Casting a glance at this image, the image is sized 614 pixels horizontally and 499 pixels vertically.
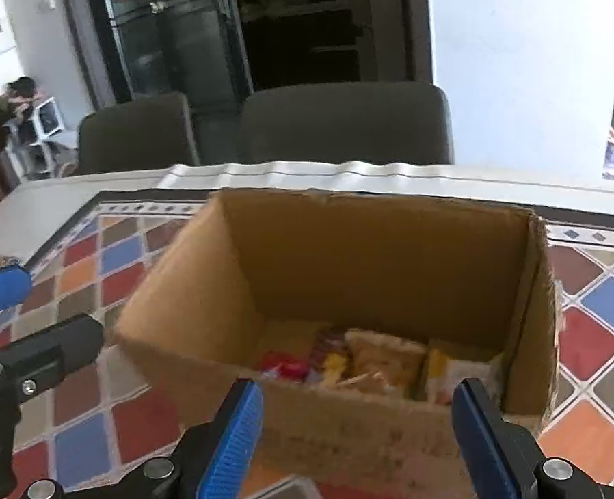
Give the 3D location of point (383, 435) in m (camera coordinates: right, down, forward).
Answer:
(0.033, 0.083, 0.173)

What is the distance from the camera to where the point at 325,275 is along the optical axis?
13.06 inches

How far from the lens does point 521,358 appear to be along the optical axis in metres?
0.237

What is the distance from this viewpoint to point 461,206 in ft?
0.819

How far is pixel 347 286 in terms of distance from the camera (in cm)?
33.0

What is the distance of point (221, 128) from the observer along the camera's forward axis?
1.807 metres

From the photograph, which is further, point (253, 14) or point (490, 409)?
point (253, 14)

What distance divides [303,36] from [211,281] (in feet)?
10.851

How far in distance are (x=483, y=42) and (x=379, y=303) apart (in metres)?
1.112

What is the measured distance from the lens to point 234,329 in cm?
35.0

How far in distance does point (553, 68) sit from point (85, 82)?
76.89 inches

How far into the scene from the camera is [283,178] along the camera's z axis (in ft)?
2.159

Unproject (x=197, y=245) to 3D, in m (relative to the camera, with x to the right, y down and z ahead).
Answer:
(-0.079, -0.003, 0.297)

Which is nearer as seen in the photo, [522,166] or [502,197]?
[502,197]

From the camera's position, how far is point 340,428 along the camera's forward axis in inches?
7.21

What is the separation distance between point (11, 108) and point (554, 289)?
2372mm

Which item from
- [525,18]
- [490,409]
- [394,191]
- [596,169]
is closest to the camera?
[490,409]

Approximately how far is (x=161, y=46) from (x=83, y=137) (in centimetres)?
90.0

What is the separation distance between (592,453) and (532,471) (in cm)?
25.6

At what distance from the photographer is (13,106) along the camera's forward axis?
1.697 m

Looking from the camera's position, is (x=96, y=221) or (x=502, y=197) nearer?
(x=502, y=197)

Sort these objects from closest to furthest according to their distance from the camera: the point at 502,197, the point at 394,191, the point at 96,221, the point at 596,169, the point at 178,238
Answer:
the point at 178,238, the point at 502,197, the point at 394,191, the point at 96,221, the point at 596,169

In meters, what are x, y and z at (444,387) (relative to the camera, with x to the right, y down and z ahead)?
(0.098, 0.100, 0.281)
